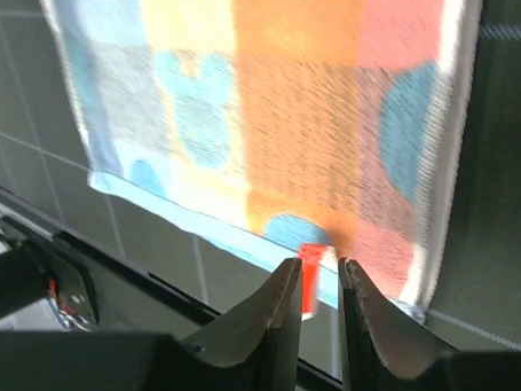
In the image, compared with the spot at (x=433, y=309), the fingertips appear higher.
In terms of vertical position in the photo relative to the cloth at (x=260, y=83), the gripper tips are further down.
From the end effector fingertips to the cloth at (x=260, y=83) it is 8.7 centimetres.
